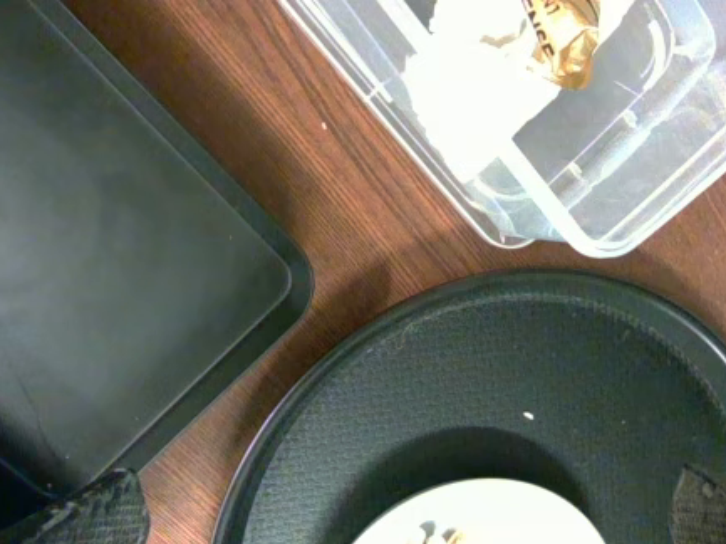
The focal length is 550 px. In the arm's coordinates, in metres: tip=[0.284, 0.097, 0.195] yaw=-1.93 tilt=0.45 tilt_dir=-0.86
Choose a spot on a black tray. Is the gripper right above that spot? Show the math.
Black tray: at (540, 378)
Going straight down, the gripper lands at: (324, 341)
Offset right in the picture ≈ 0.127 m
Offset up in the picture ≈ -0.024 m
Picture right, in the arm's axes = (cos(yaw), sin(yaw)) = (cos(-1.93), sin(-1.93)) = (-0.352, -0.936)
Picture up, in the arm's axes = (-sin(yaw), cos(yaw)) = (0.936, -0.352)
Move = offset right × picture right + offset up × picture up = 0.127 × (-0.352, -0.936) + (-0.024) × (0.936, -0.352) = (-0.067, -0.110) m
Target = tip + move = (0.284, 0.097) + (-0.067, -0.110) = (0.217, -0.013) m
Distance to move = √((-0.067)² + (-0.110)²) = 0.129 m
Lined up (within 0.02 m)? 0.129 ≥ 0.02, so no
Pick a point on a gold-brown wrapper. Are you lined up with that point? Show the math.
Gold-brown wrapper: at (564, 31)
Going straight down, the gripper lands at: (324, 341)
Offset right in the picture ≈ 0.112 m
Offset up in the picture ≈ 0.157 m
Picture right, in the arm's axes = (cos(yaw), sin(yaw)) = (cos(-1.93), sin(-1.93)) = (-0.352, -0.936)
Picture up, in the arm's axes = (-sin(yaw), cos(yaw)) = (0.936, -0.352)
Move = offset right × picture right + offset up × picture up = 0.112 × (-0.352, -0.936) + 0.157 × (0.936, -0.352) = (0.108, -0.160) m
Target = tip + move = (0.284, 0.097) + (0.108, -0.160) = (0.392, -0.063) m
Distance to move = √(0.108² + (-0.160)²) = 0.193 m
Lined up (within 0.02 m)? 0.193 ≥ 0.02, so no
